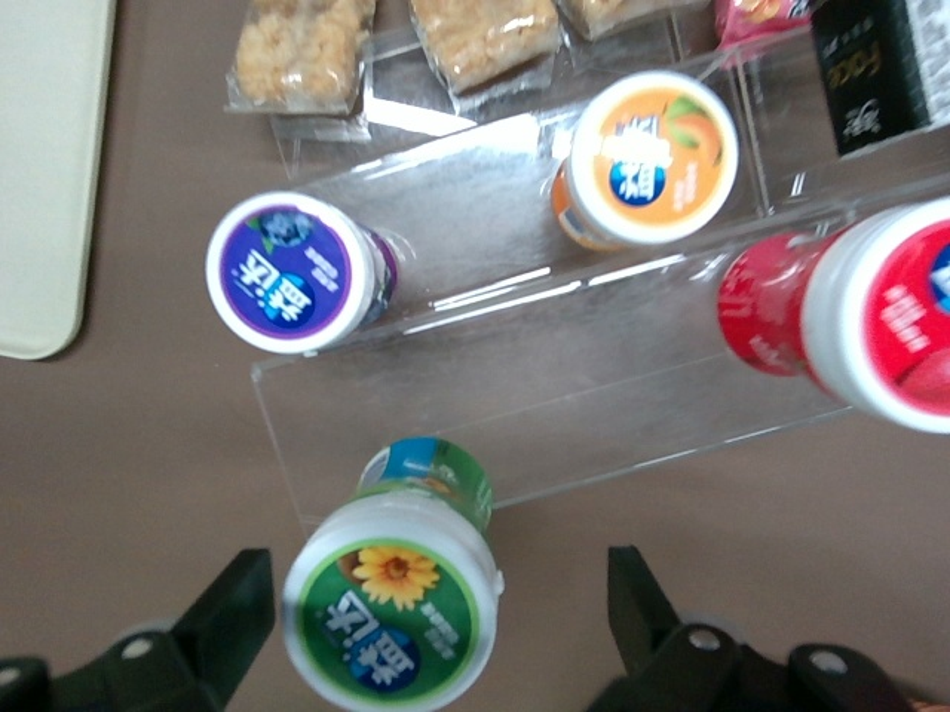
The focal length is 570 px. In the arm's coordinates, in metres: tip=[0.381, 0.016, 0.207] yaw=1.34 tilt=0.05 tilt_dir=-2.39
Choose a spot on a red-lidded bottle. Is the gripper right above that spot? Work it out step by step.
Red-lidded bottle: at (875, 312)
Where the gripper would land: (445, 553)
Error right in the picture: about 0.102 m
Error up in the picture: about 0.064 m
Picture right, in the arm's axes = (cos(yaw), sin(yaw)) = (cos(1.34), sin(1.34)) = (0.229, 0.973)
Picture up, in the arm's axes = (-sin(yaw), cos(yaw)) = (-0.973, 0.229)
Move = error right * picture right + error up * picture up = 0.102 * (0.229, 0.973) + 0.064 * (-0.973, 0.229) = (-0.039, 0.114) m
Target = tip + move = (0.381, 0.016) + (-0.039, 0.114) = (0.342, 0.130) m
Length of the move = sqrt((-0.039)^2 + 0.114^2) = 0.120 m
Lined up (within 0.02 m)? 0.120 >= 0.02, so no
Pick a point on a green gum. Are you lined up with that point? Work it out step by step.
Green gum: at (394, 602)
Where the gripper would land: (445, 553)
Error right in the picture: about -0.010 m
Error up in the picture: about -0.004 m
Picture right, in the arm's axes = (cos(yaw), sin(yaw)) = (cos(1.34), sin(1.34)) = (0.229, 0.973)
Picture up, in the arm's axes = (-sin(yaw), cos(yaw)) = (-0.973, 0.229)
Move = error right * picture right + error up * picture up = -0.010 * (0.229, 0.973) + (-0.004) * (-0.973, 0.229) = (0.002, -0.011) m
Target = tip + move = (0.381, 0.016) + (0.002, -0.011) = (0.383, 0.005) m
Length of the move = sqrt(0.002^2 + (-0.011)^2) = 0.011 m
Lined up (within 0.02 m)? 0.011 < 0.02, so yes
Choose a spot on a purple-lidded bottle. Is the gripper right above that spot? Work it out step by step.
Purple-lidded bottle: at (287, 273)
Where the gripper would land: (445, 553)
Error right in the picture: about -0.056 m
Error up in the picture: about 0.078 m
Picture right, in the arm's axes = (cos(yaw), sin(yaw)) = (cos(1.34), sin(1.34)) = (0.229, 0.973)
Picture up, in the arm's axes = (-sin(yaw), cos(yaw)) = (-0.973, 0.229)
Move = error right * picture right + error up * picture up = -0.056 * (0.229, 0.973) + 0.078 * (-0.973, 0.229) = (-0.089, -0.037) m
Target = tip + move = (0.381, 0.016) + (-0.089, -0.037) = (0.292, -0.021) m
Length of the move = sqrt((-0.089)^2 + (-0.037)^2) = 0.096 m
Lined up (within 0.02 m)? 0.096 >= 0.02, so no
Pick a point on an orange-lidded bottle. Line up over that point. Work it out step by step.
Orange-lidded bottle: at (650, 159)
Where the gripper would land: (445, 553)
Error right in the picture: about 0.065 m
Error up in the picture: about 0.113 m
Picture right, in the arm's axes = (cos(yaw), sin(yaw)) = (cos(1.34), sin(1.34)) = (0.229, 0.973)
Picture up, in the arm's axes = (-sin(yaw), cos(yaw)) = (-0.973, 0.229)
Move = error right * picture right + error up * picture up = 0.065 * (0.229, 0.973) + 0.113 * (-0.973, 0.229) = (-0.095, 0.089) m
Target = tip + move = (0.381, 0.016) + (-0.095, 0.089) = (0.286, 0.105) m
Length of the move = sqrt((-0.095)^2 + 0.089^2) = 0.130 m
Lined up before the move (within 0.02 m)? 0.130 >= 0.02, so no
